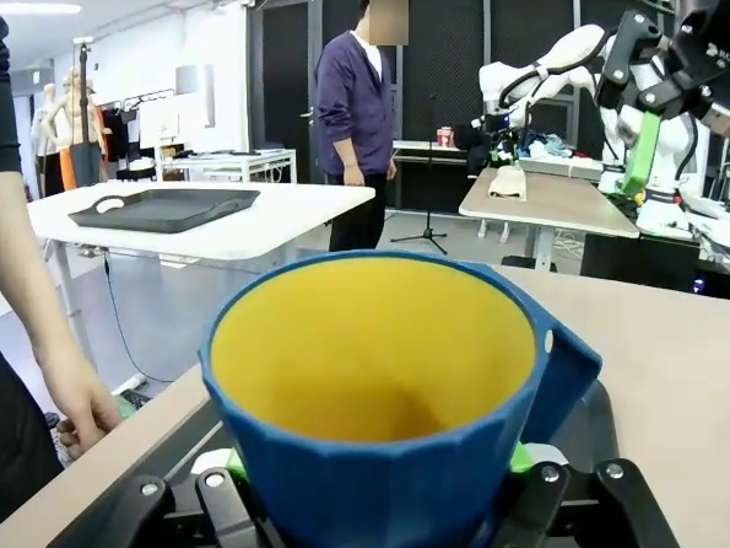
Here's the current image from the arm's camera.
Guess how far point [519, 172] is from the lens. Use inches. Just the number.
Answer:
81.1
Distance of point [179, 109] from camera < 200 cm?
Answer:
Nope
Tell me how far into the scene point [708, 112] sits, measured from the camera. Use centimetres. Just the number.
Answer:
16.7
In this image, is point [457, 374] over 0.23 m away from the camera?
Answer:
Nope
